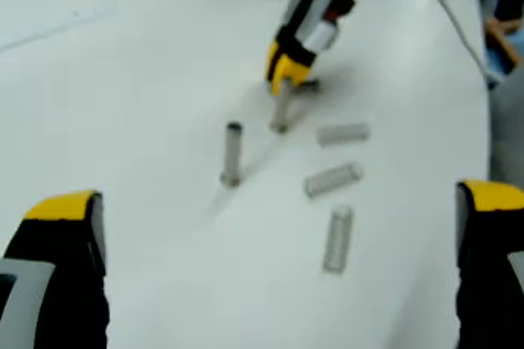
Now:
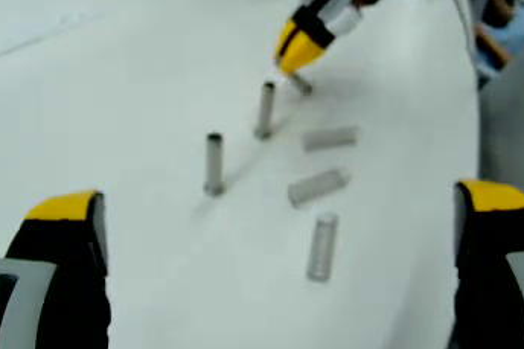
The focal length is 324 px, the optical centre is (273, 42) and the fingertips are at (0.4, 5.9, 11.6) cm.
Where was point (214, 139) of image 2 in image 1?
[233, 128]
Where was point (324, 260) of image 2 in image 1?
[339, 252]
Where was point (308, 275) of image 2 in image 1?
[323, 266]
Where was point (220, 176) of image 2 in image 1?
[237, 166]
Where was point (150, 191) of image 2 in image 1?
[158, 186]
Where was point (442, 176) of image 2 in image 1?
[452, 172]
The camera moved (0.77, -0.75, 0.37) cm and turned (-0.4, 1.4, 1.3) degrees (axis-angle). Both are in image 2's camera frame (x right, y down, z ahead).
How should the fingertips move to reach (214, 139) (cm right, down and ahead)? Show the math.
Match in image 1: (233, 128)
Lens distortion: too large to triangulate
Depth ≈ 20.9 cm
Right of the camera ≈ -4.0 cm
Down from the camera ≈ 6.6 cm
Offset = (right, down, depth) - fingertips = (-4.0, 6.6, 20.9) - (0.4, 5.9, 11.6) = (-4.4, 0.7, 9.3) cm
Is that point where the fingertips would close? no
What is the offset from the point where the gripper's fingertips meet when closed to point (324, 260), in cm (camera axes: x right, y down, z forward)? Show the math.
Match in image 1: (339, 252)
Lens distortion: too large to triangulate
Depth ≈ 18.4 cm
Right of the camera ≈ 3.5 cm
Down from the camera ≈ 15.0 cm
Offset = (right, down, depth) - fingertips = (3.5, 15.0, 18.4) - (0.4, 5.9, 11.6) = (3.1, 9.1, 6.8) cm
Is that point where the fingertips would close? no
